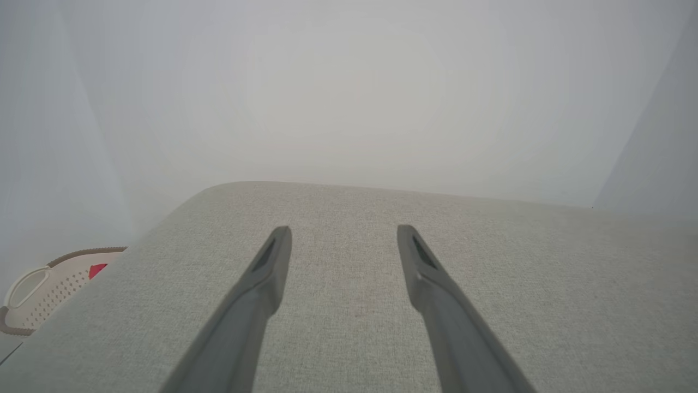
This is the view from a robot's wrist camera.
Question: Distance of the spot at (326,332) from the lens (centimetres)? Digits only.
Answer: 23.9

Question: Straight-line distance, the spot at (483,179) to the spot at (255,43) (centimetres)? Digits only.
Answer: 64.9

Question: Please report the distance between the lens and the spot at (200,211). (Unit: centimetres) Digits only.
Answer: 42.7

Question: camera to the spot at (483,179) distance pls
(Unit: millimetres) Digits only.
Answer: 709

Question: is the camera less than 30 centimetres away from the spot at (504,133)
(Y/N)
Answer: N

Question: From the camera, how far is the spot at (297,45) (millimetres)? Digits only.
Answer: 575

